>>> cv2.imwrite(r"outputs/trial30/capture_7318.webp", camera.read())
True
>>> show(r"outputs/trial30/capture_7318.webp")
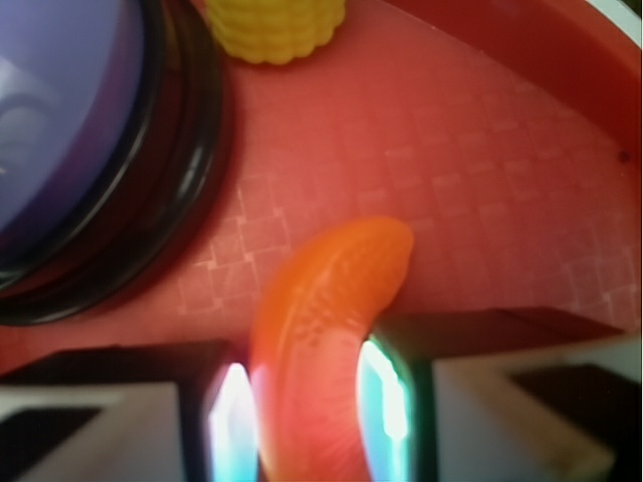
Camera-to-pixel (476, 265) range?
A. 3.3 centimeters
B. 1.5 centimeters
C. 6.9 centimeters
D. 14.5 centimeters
C.
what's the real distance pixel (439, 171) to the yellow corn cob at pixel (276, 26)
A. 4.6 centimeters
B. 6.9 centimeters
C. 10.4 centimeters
A.
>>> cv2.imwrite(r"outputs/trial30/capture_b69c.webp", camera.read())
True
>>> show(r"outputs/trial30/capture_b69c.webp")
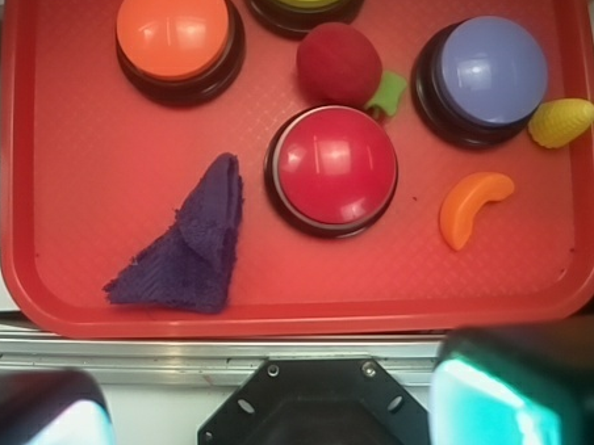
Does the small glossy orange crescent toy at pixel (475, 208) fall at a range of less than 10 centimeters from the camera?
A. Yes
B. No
B.
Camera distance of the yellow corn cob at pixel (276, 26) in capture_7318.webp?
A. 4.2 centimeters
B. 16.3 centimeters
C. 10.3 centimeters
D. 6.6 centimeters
D.
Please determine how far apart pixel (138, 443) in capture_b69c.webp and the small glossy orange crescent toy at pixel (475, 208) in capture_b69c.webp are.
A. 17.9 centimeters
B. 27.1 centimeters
B.
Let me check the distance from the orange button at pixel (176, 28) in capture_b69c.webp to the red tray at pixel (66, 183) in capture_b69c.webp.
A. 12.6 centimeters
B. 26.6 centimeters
A.
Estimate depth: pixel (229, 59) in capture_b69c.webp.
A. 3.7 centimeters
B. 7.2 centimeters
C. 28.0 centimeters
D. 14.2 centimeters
C.
